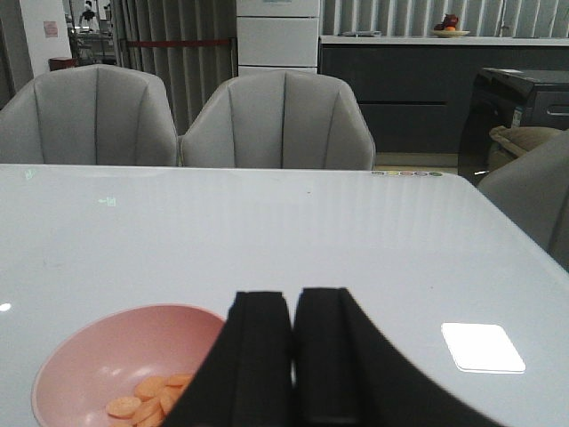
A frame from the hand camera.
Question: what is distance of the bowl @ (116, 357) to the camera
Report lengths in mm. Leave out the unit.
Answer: 347

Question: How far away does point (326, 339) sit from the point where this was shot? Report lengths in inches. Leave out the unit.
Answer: 3.7

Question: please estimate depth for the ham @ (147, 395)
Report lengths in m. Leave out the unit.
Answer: 0.335

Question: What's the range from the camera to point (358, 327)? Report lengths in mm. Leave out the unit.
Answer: 91

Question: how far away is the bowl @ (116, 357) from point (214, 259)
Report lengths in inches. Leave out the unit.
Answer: 8.3

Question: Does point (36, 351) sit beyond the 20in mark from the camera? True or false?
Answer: false

